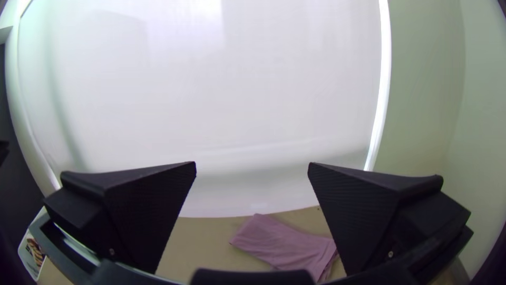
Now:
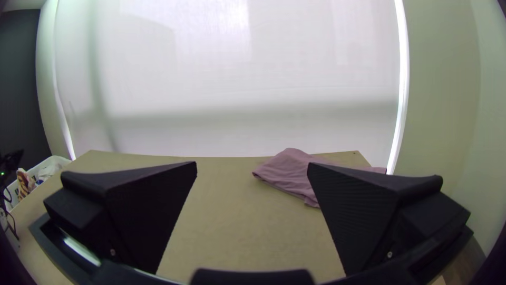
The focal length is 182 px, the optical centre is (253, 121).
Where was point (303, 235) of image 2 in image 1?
out of view
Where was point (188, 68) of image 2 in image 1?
[156, 139]
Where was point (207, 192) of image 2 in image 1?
[197, 259]
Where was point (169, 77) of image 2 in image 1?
[139, 146]
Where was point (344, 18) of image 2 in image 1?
[321, 77]
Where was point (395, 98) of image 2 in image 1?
[365, 146]
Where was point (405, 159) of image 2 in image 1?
hidden
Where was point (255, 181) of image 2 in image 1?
[232, 246]
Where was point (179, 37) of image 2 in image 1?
[140, 108]
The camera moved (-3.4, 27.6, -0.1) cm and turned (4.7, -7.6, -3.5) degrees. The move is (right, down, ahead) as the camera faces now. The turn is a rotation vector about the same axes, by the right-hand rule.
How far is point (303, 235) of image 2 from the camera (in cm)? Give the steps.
Same point in image 1: out of view, so can't triangulate
Estimated depth ≈ 25.8 cm
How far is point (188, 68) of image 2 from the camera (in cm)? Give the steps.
Same point in image 1: (156, 139)
Lens distortion: too large to triangulate
Estimated depth ≈ 58.5 cm
